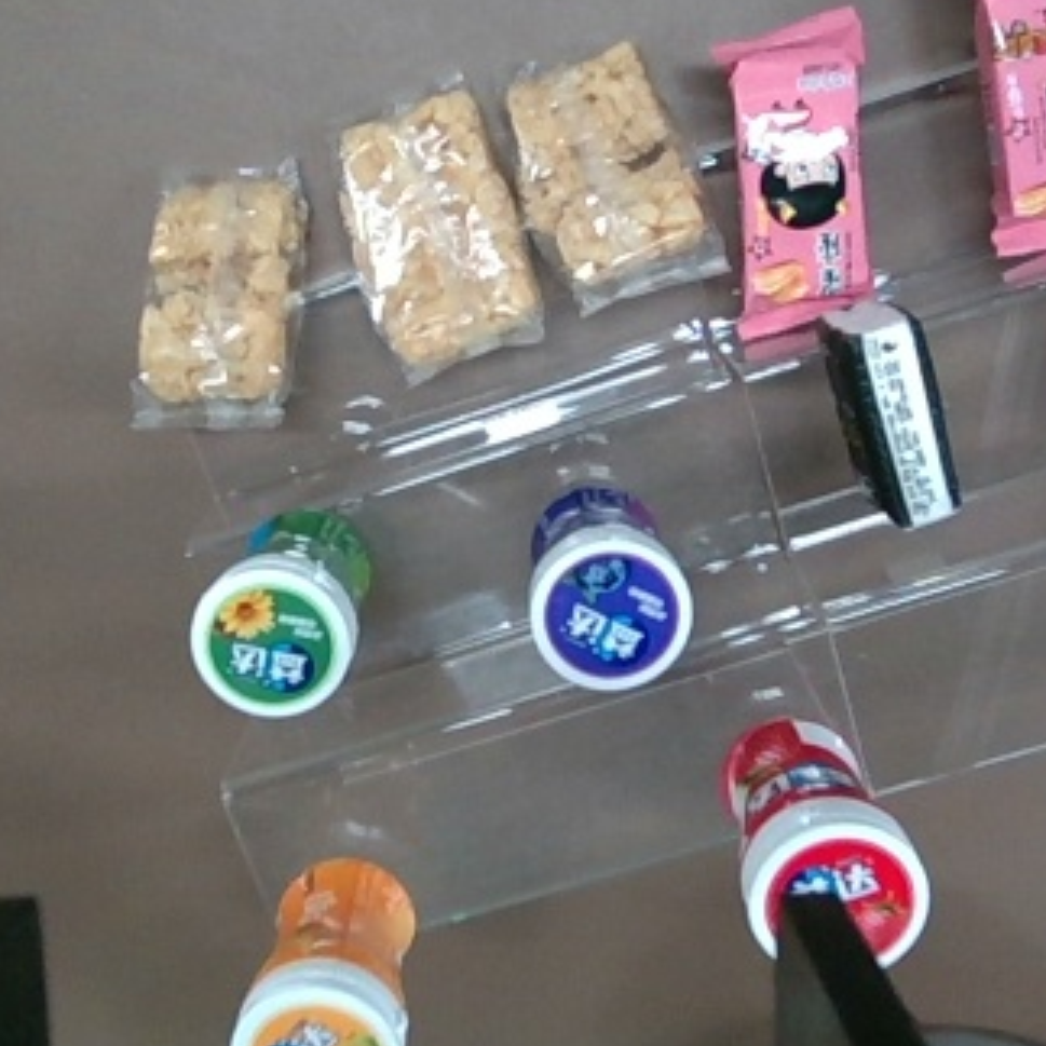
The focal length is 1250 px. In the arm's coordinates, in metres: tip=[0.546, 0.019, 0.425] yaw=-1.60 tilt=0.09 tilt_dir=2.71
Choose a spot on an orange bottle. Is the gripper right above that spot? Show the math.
Orange bottle: pixel (325, 995)
Going straight down, the gripper lands at: (516, 394)
Gap right in the image ~ -0.057 m
Gap up in the image ~ -0.153 m
Image right, in the arm's axes = (cos(yaw), sin(yaw)) = (cos(-1.60), sin(-1.60)) = (-0.029, -1.000)
Image up, in the arm's axes = (-sin(yaw), cos(yaw)) = (1.000, -0.029)
Move = gap right * image right + gap up * image up = -0.057 * (-0.029, -1.000) + (-0.153) * (1.000, -0.029) = (-0.151, 0.061) m
Goal = tip + move = (0.546, 0.019) + (-0.151, 0.061) = (0.395, 0.080) m
Length of the move = sqrt((-0.151)**2 + 0.061**2) = 0.163 m
Lined up (within 0.02 m)? 0.163 >= 0.02, so no
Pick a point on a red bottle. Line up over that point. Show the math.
Red bottle: pixel (837, 866)
Going straight down, the gripper lands at: (516, 394)
Gap right in the image ~ 0.100 m
Gap up in the image ~ -0.112 m
Image right, in the arm's axes = (cos(yaw), sin(yaw)) = (cos(-1.60), sin(-1.60)) = (-0.029, -1.000)
Image up, in the arm's axes = (-sin(yaw), cos(yaw)) = (1.000, -0.029)
Move = gap right * image right + gap up * image up = 0.100 * (-0.029, -1.000) + (-0.112) * (1.000, -0.029) = (-0.115, -0.097) m
Goal = tip + move = (0.546, 0.019) + (-0.115, -0.097) = (0.431, -0.078) m
Length of the move = sqrt((-0.115)**2 + (-0.097)**2) = 0.150 m
Lined up before moving (within 0.02 m)? 0.150 >= 0.02, so no
